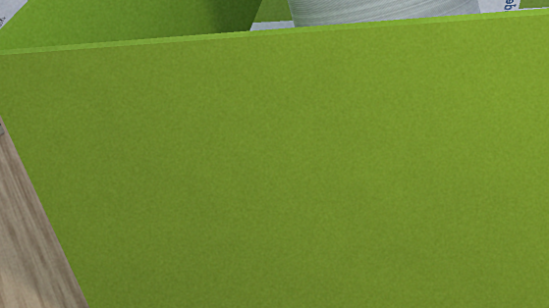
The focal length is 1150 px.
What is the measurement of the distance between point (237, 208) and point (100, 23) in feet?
0.462

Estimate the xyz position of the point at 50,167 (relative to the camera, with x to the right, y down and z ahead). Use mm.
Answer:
(-101, 6, 517)

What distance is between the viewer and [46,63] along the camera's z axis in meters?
0.479

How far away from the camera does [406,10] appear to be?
0.488m

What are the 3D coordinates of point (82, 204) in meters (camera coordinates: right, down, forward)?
(-0.088, 0.023, 0.525)

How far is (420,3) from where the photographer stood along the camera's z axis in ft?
1.606

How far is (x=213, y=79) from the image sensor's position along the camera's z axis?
17.91 inches

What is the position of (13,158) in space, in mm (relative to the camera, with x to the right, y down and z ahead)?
(-176, 3, 766)

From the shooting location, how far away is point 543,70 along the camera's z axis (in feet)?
1.326

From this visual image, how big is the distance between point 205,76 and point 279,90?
3.1 centimetres

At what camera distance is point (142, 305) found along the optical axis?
554 millimetres

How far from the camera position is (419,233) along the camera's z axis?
1.535 ft

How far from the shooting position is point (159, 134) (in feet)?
1.583

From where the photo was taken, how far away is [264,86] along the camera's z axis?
44.9cm
